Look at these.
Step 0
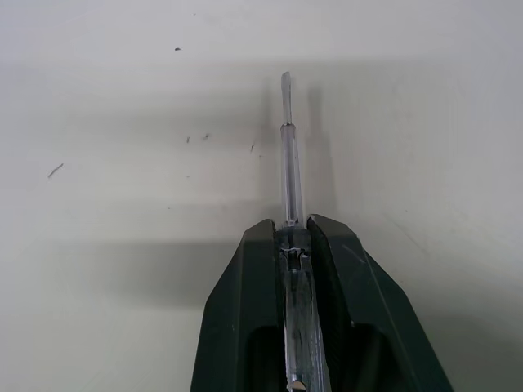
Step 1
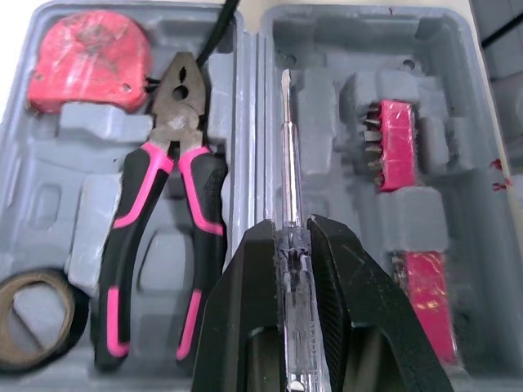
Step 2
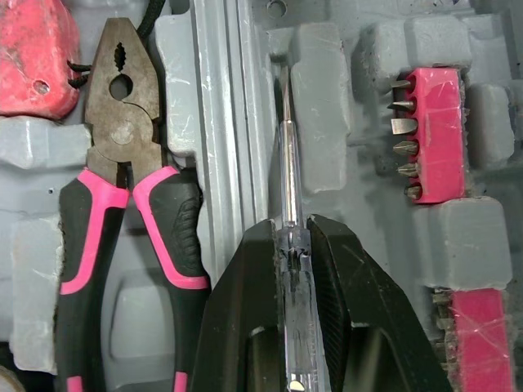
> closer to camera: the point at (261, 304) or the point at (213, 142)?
The point at (261, 304).
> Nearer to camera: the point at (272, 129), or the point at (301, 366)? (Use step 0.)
The point at (301, 366).
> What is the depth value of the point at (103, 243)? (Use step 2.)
110 millimeters.
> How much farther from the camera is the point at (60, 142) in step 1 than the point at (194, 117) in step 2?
47 millimeters.
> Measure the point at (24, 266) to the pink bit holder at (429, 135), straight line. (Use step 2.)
149 millimeters.
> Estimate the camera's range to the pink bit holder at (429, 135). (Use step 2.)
110 millimeters.
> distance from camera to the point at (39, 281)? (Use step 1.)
139 millimeters.
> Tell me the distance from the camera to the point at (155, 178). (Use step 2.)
110 millimeters.
